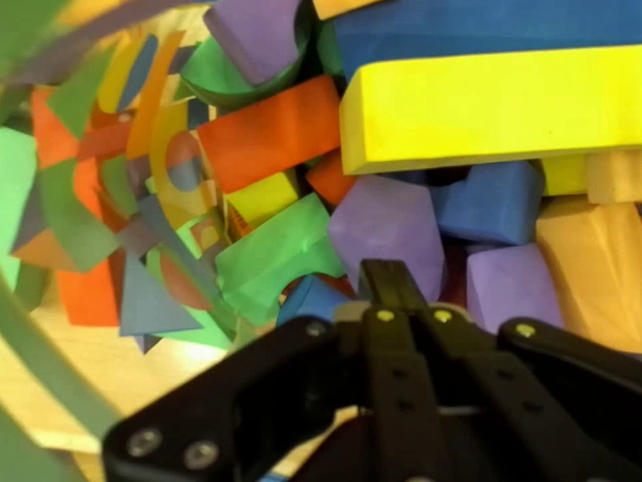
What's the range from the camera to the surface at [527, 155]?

19.5 cm

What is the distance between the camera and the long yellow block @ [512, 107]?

18.8 cm

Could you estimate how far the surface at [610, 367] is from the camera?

10.8 cm

